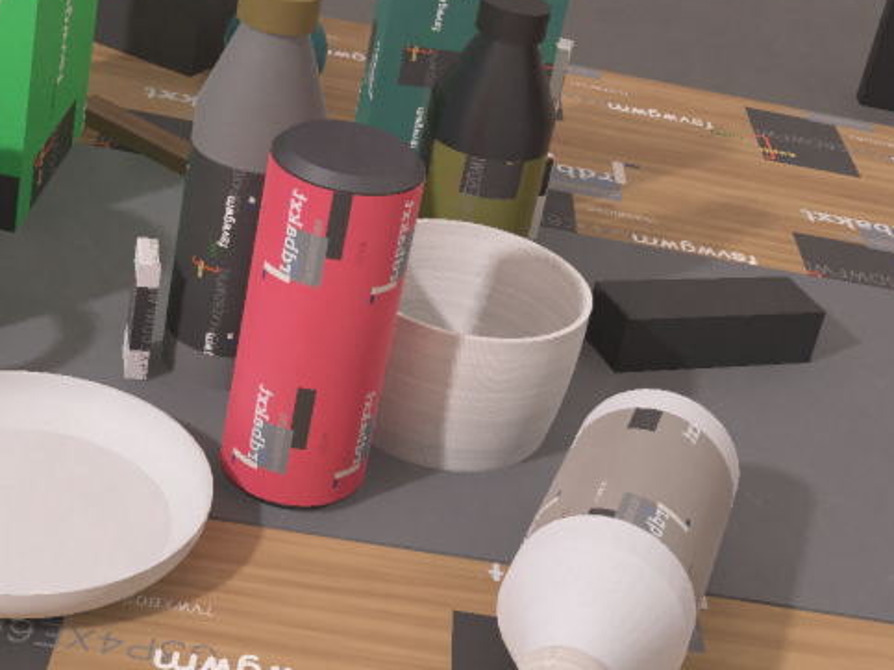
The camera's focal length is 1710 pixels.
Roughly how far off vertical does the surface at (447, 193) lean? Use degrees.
roughly 0 degrees
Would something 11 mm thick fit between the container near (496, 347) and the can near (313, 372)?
no
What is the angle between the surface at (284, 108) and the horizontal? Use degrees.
roughly 69 degrees
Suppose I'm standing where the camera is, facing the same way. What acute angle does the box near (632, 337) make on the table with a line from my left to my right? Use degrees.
roughly 22 degrees
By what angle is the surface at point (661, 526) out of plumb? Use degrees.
roughly 68 degrees
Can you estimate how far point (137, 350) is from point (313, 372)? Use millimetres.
roughly 109 mm
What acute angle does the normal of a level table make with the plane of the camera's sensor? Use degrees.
roughly 29 degrees
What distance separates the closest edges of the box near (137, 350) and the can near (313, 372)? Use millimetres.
roughly 51 mm
